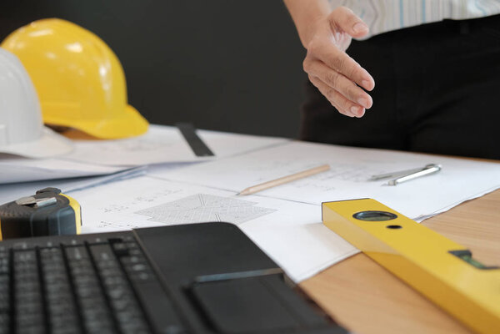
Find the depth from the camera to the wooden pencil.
Around 1.26 metres.
